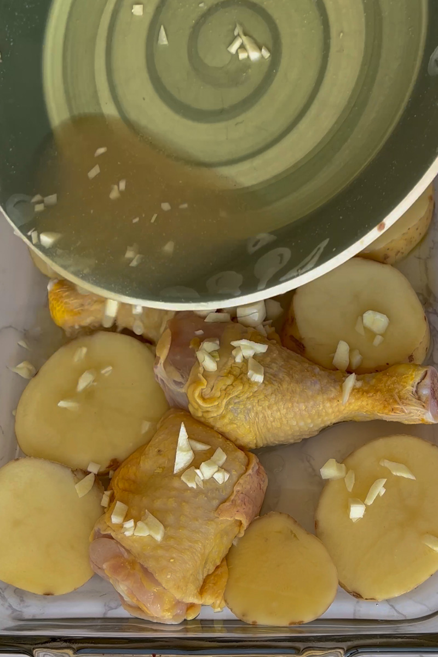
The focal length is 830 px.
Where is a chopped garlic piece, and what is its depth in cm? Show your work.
Location: (183, 451)
Edges: (180, 472), (183, 422)
Span in pixels = √((183 - 180)² + (472 - 422)²) = 50 px
Actual span ≈ 2.1 cm
Depth = focal length · actual span / span in pixels = 830 · 2.1 / 50 = 34.9 cm
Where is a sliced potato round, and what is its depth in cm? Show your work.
Location: (92, 407)
Edges: (22, 449), (153, 362)
Span in pixels = √((153 - 22)² + (449 - 362)²) = 157 px
Actual span ≈ 7.3 cm
Depth = focal length · actual span / span in pixels = 830 · 7.3 / 157 = 38.6 cm
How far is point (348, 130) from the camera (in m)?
0.33
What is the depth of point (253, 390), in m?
0.35
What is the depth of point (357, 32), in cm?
32.6
